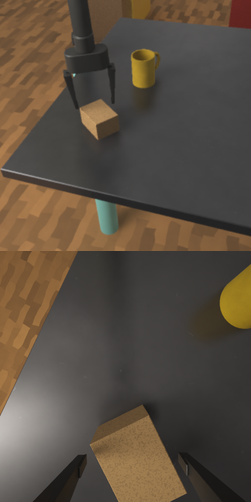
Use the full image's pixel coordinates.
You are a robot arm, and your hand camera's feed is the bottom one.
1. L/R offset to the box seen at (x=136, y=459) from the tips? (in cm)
0.4 cm to the right
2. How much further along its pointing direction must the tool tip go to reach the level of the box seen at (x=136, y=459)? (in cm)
0.7 cm
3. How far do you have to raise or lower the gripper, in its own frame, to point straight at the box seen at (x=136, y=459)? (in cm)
0.6 cm down
